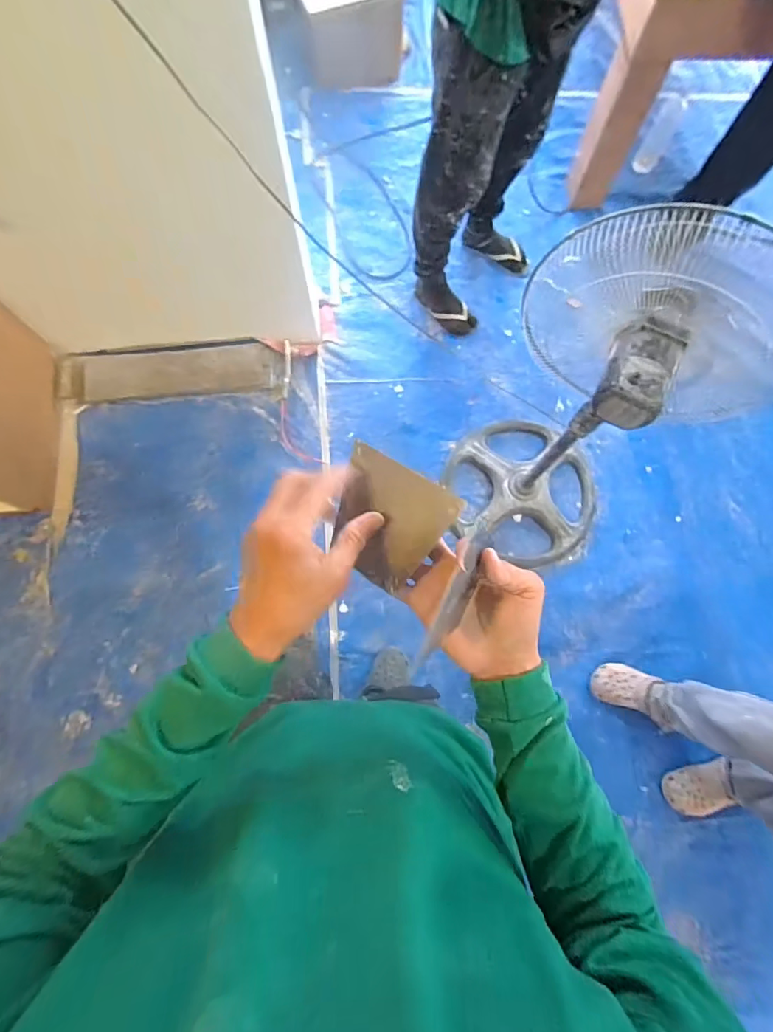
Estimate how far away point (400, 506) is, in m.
0.388
